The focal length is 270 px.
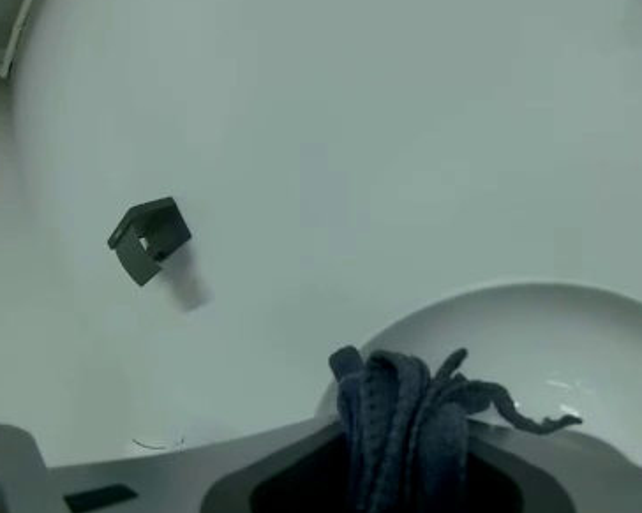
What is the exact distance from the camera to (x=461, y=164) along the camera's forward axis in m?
0.331

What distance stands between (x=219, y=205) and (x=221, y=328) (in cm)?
30.2

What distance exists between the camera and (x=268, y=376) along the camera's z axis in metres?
0.636

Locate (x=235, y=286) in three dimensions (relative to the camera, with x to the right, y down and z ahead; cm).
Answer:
(-18.5, 6.2, 58.1)

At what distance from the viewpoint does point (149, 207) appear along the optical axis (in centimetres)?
53.0

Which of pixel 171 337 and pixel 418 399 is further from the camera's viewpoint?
pixel 171 337

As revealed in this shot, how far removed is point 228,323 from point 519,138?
67.8 cm

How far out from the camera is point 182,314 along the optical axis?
2.314 feet

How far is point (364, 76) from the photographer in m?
0.354

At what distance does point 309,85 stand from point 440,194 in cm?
26.3

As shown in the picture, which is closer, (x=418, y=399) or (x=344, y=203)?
(x=418, y=399)

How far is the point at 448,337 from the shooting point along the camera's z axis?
0.120 metres

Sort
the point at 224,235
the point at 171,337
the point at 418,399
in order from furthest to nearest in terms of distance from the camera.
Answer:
the point at 171,337
the point at 224,235
the point at 418,399

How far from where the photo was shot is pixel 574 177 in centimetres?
26.0

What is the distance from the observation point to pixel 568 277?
29.5cm

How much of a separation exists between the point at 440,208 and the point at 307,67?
0.986 ft

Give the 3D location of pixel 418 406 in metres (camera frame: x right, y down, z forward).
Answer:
(0.032, 0.053, 0.080)

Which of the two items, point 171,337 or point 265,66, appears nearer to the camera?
point 265,66

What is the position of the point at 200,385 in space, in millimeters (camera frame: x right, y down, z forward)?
(-408, 401, 805)

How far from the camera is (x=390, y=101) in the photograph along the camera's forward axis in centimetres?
34.9

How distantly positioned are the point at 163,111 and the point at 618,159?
0.822m

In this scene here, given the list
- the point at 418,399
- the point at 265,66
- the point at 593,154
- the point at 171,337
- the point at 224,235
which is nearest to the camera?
the point at 418,399

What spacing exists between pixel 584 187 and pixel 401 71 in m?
0.311
